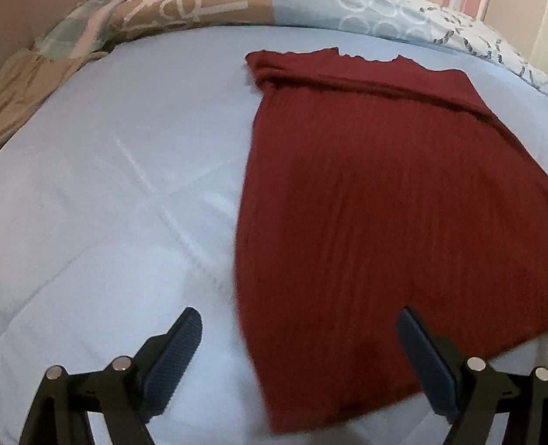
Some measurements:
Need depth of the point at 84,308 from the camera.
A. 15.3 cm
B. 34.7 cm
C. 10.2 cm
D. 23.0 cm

A

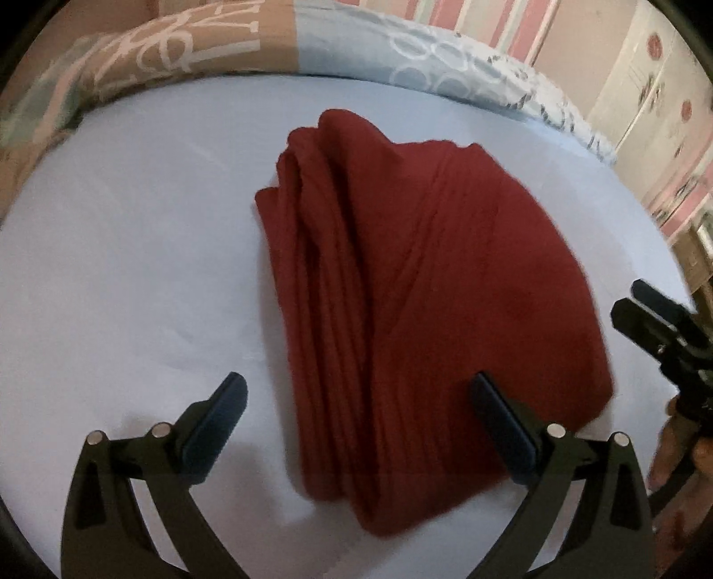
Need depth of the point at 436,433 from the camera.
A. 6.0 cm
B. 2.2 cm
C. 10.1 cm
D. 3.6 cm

C

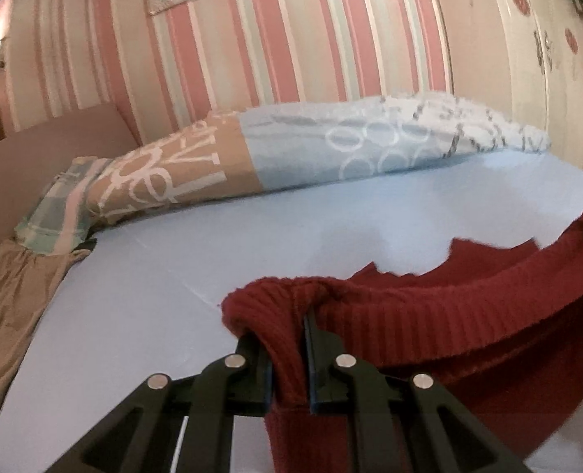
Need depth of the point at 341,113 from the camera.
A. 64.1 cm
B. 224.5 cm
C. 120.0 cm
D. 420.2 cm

A

